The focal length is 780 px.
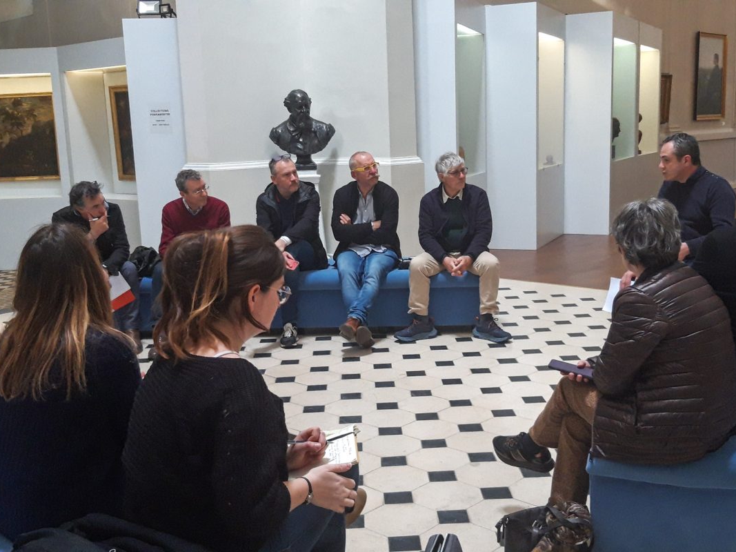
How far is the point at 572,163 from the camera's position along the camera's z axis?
1191cm

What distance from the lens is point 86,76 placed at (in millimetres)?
10508

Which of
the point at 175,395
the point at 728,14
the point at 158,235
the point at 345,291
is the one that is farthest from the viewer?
the point at 728,14

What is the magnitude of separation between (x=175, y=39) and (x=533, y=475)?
7.06 metres

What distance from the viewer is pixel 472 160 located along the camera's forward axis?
1083 centimetres

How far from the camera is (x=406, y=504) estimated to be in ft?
11.8

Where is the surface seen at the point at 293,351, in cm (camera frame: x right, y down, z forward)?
(-61, 61, 630)

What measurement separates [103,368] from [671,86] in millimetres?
16039

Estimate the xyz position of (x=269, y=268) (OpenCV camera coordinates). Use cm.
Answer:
(-26, -2, 203)

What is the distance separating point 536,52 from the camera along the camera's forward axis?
10.2 meters

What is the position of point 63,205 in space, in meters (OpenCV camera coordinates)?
(-4.10, -0.94, 10.36)

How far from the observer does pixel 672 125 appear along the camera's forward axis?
53.0ft

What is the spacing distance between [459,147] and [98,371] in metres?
8.51

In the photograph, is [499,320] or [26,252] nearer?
[26,252]

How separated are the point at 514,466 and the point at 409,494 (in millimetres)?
555

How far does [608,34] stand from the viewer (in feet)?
37.5

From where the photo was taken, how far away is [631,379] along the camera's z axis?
9.04 feet

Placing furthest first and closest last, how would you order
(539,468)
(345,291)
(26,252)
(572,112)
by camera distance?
1. (572,112)
2. (345,291)
3. (539,468)
4. (26,252)

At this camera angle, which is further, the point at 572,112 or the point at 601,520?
the point at 572,112

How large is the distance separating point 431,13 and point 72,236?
7.89 m

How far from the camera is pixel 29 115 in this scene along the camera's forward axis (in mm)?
10646

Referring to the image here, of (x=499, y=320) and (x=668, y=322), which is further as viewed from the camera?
(x=499, y=320)

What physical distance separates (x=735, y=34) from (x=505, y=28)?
1098 cm
